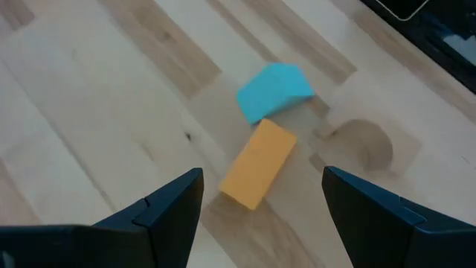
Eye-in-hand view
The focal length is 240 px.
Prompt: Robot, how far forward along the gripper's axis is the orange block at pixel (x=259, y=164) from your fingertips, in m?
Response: ~0.056 metres

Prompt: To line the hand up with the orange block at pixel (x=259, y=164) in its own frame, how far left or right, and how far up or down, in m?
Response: 0.003 metres to the right, 0.020 metres down

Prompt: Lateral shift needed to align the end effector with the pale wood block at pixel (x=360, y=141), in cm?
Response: 8.3 centimetres to the right

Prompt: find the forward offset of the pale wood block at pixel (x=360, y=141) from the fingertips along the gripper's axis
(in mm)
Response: ~78 millimetres

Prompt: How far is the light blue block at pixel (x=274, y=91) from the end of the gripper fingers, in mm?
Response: ~85 millimetres

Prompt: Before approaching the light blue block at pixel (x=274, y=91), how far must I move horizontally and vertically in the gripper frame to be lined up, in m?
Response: 0.015 metres to the right, 0.027 metres up

